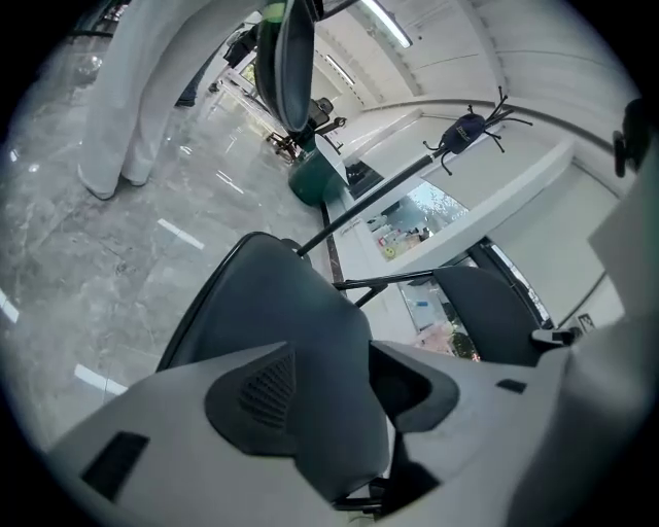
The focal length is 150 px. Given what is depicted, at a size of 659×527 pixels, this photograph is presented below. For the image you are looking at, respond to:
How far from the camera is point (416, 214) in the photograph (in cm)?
153.6

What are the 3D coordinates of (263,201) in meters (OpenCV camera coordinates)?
(-0.516, -0.476, 1.058)

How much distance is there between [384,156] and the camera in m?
2.106

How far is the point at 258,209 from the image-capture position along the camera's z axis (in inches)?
38.12

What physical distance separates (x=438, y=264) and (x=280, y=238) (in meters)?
1.096

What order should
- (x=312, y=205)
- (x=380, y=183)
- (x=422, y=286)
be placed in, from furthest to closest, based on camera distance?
(x=312, y=205), (x=380, y=183), (x=422, y=286)

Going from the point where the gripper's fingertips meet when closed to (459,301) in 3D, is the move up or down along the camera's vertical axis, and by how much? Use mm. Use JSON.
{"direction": "down", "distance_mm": 33}

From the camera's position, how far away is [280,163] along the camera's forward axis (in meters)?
1.865

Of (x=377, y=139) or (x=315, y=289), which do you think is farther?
(x=377, y=139)

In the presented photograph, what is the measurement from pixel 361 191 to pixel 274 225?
1581mm

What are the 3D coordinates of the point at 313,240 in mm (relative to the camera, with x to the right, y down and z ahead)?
(-111, -147, 919)

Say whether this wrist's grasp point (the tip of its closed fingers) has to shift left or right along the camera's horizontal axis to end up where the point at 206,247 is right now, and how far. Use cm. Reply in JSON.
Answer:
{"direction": "left", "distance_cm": 53.0}

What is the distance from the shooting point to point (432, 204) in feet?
4.685

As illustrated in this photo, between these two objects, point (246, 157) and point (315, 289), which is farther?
point (246, 157)

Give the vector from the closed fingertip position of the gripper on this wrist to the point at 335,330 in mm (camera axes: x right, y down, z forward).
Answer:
(-2, 71, 167)

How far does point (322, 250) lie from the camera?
143.5 centimetres

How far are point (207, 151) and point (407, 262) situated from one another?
1.585m

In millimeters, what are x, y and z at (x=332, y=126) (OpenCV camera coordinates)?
(0, -2334, 2093)

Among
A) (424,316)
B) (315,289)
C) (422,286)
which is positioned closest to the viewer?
(315,289)

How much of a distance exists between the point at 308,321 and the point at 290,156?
2.897 meters

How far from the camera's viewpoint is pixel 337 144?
2.942 metres

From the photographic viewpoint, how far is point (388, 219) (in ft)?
5.732

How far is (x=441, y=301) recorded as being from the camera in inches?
38.30

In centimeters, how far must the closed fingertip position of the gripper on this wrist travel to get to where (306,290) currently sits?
16.6

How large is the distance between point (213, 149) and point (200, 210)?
0.727 metres

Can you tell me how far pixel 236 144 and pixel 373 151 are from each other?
2301mm

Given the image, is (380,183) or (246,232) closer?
(246,232)
